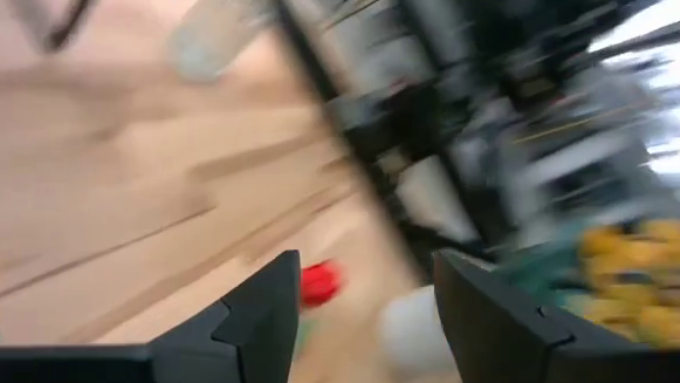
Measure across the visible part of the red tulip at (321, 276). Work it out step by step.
Real size ≈ 4.2 cm
Opposite edges: (321, 261), (321, 303)
Apparent size = 303 - 261 = 42 px
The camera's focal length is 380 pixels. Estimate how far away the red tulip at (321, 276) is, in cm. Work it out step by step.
Depth = focal length * real size / apparent size = 380 * 4.2 / 42 = 38.0 cm
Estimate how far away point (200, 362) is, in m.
0.04
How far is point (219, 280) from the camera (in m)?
0.34
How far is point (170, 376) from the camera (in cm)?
3.8
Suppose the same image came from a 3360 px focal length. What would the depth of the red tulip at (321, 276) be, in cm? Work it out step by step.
Depth = focal length * real size / apparent size = 3360 * 4.2 / 42 = 336.0 cm
